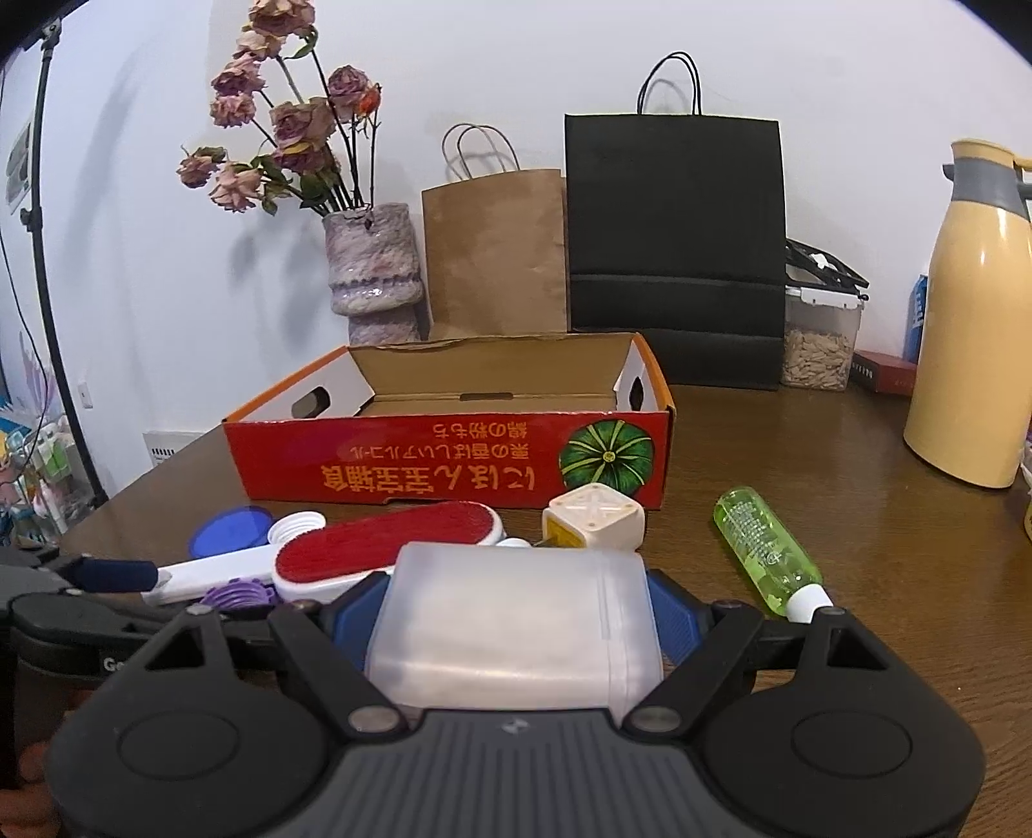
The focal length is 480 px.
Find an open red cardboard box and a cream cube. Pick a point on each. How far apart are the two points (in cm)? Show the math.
Open red cardboard box: pixel (452, 465), depth ≈ 31.0 cm
Cream cube: pixel (594, 516), depth ≈ 25.0 cm
Gap in the image plane ≈ 8.7 cm
Depth gap = 31.0 - 25.0 = 6.0 cm
Total distance = sqrt(gap in the image plane^2 + depth gap^2) = sqrt(8.7^2 + 6.0^2) = 10.6 cm
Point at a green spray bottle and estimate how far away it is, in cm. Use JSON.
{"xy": [768, 555], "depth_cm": 21.6}
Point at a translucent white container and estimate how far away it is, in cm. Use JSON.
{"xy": [516, 619], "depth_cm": 11.0}
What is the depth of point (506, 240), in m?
0.564
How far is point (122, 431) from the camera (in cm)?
109.7
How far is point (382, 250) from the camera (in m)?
0.569
